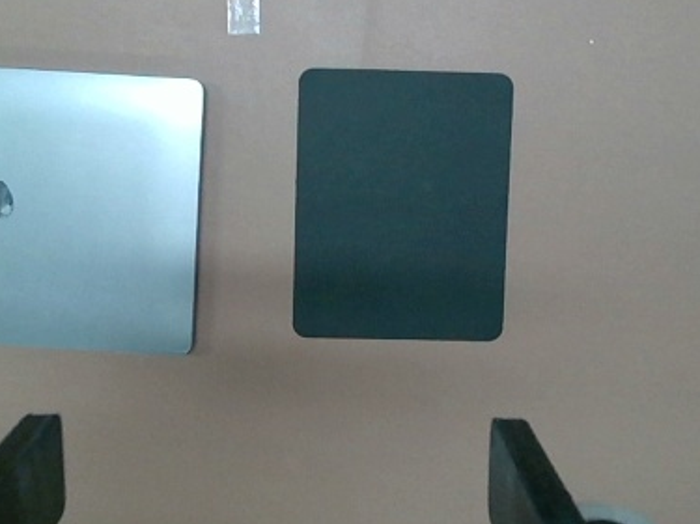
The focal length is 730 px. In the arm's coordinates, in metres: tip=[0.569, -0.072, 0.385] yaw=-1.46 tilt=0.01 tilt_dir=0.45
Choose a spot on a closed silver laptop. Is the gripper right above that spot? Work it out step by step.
Closed silver laptop: at (0, 207)
Spot straight below the gripper: (311, 200)
Offset right in the image ~ -0.235 m
Offset up in the image ~ -0.001 m
Image right, in the arm's axes = (cos(yaw), sin(yaw)) = (cos(-1.46), sin(-1.46)) = (0.111, -0.994)
Image up, in the arm's axes = (-sin(yaw), cos(yaw)) = (0.994, 0.111)
Move = offset right * image right + offset up * image up = -0.235 * (0.111, -0.994) + (-0.001) * (0.994, 0.111) = (-0.027, 0.233) m
Goal = tip + move = (0.569, -0.072) + (-0.027, 0.233) = (0.542, 0.161) m
Length of the move = sqrt((-0.027)**2 + 0.233**2) = 0.235 m
Lined up (within 0.02 m)? 0.235 >= 0.02, so no
